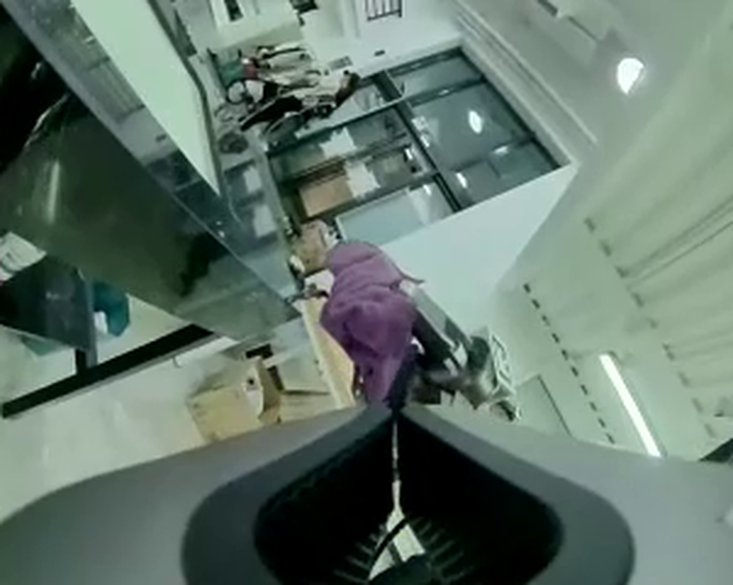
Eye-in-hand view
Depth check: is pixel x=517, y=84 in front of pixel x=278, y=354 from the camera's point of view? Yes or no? no
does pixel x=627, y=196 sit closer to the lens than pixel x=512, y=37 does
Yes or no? yes
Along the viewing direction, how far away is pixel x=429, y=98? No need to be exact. 5.8 m from the camera.
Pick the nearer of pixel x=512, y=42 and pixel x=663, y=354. Pixel x=663, y=354 is the nearer one.
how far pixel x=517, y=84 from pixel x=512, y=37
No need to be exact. Close to 0.9 m.
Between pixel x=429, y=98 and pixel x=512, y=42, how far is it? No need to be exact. About 1.8 m apart.
